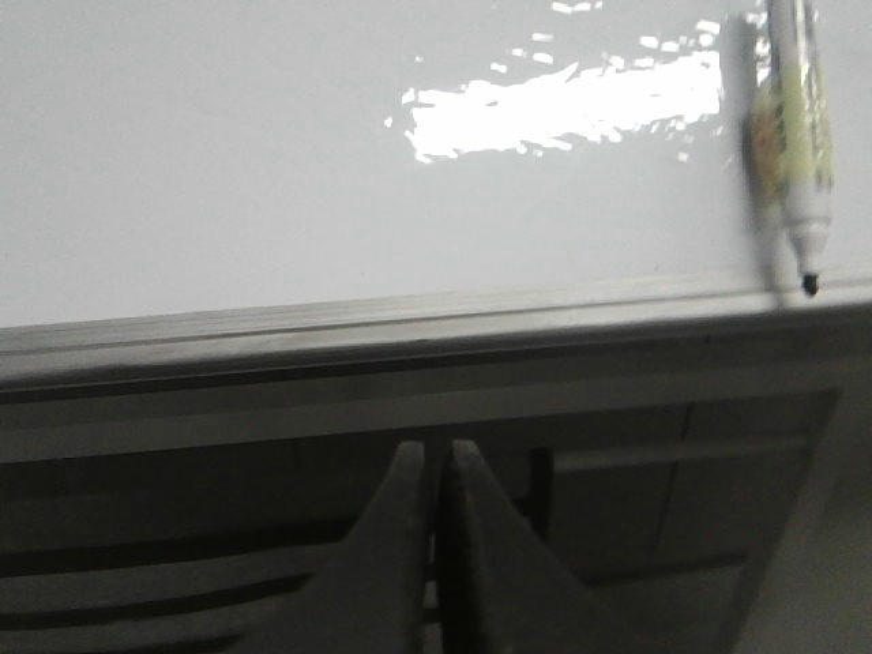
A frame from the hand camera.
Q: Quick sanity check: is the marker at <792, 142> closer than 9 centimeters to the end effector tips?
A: no
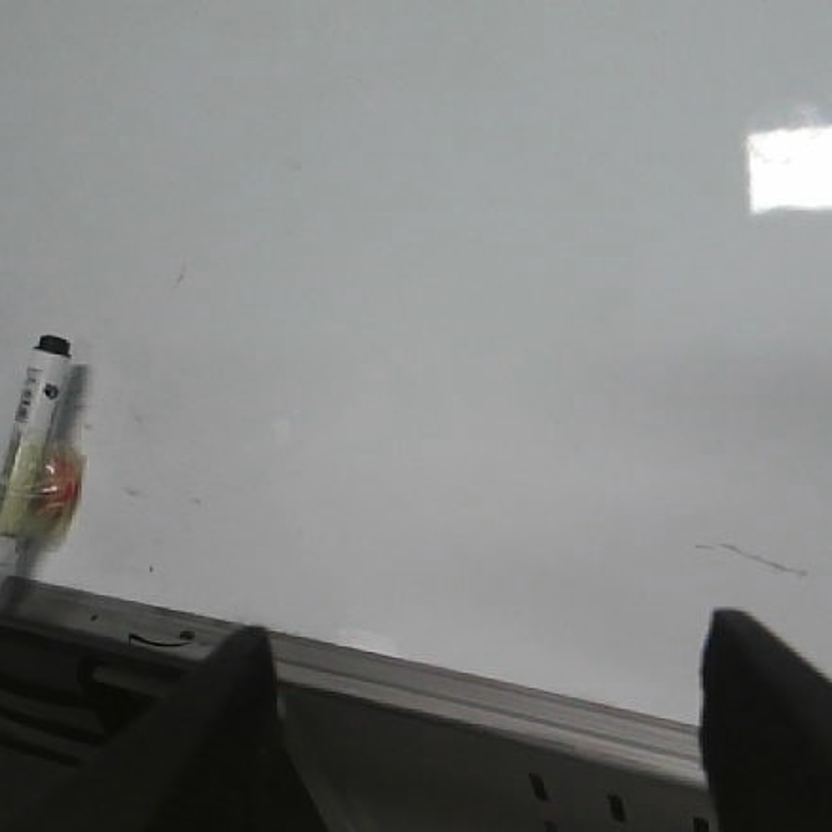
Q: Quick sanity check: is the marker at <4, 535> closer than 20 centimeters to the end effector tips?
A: no
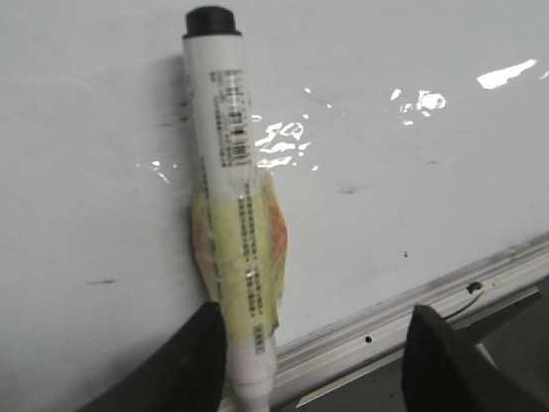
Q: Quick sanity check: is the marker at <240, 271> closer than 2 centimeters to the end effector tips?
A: no
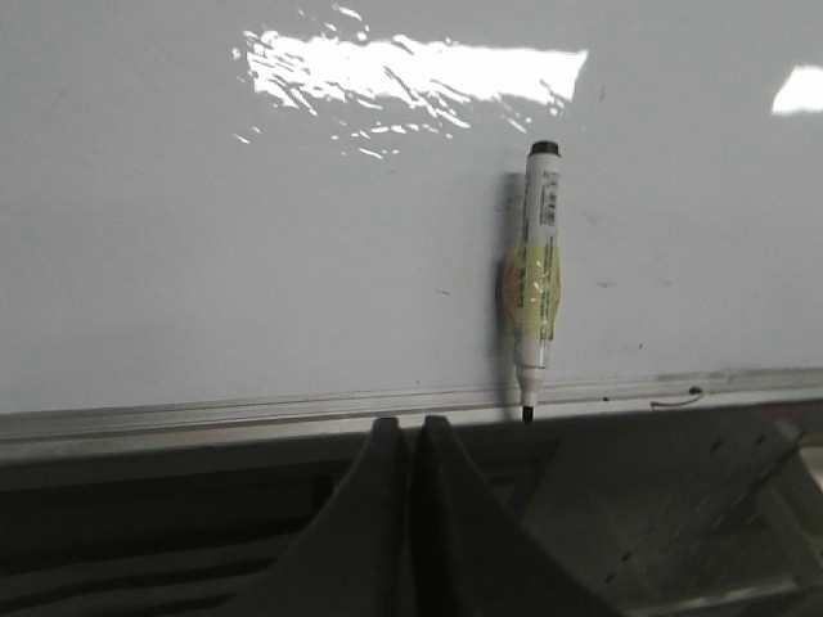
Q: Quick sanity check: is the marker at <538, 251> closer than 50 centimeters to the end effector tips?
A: yes
